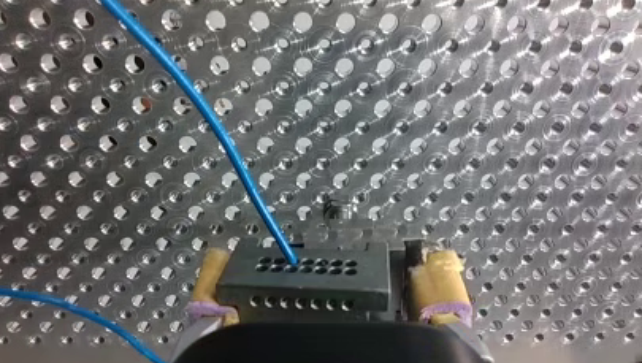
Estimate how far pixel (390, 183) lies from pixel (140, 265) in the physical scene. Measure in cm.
15.2 cm
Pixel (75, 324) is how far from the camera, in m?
0.297 m
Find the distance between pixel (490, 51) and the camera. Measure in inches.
9.2 in
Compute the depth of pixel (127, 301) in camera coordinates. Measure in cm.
28.9 cm
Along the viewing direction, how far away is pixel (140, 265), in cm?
27.9 cm
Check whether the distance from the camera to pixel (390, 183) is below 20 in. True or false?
True
